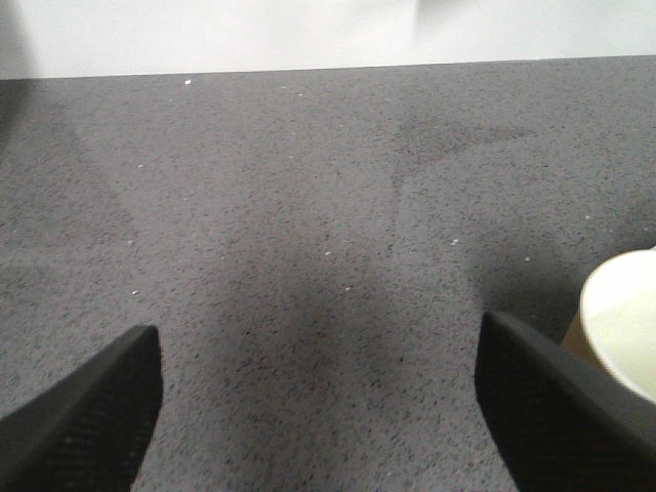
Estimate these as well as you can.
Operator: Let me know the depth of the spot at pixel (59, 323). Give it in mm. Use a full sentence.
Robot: In this image, the depth of the spot at pixel (59, 323) is roughly 374 millimetres.
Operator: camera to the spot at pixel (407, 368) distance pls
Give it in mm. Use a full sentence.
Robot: Measured from the camera, the spot at pixel (407, 368) is 347 millimetres away.
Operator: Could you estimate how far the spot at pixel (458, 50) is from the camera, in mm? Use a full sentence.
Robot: From the lens, the spot at pixel (458, 50) is about 579 millimetres away.
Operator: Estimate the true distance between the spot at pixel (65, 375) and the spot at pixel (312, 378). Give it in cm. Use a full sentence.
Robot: The spot at pixel (312, 378) lies at a distance from the spot at pixel (65, 375) of about 16.8 centimetres.
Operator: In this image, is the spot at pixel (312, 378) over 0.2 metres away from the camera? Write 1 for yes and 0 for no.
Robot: 1
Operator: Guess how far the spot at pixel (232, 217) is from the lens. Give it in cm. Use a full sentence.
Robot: Seen from the camera, the spot at pixel (232, 217) lies at a depth of 43.9 centimetres.
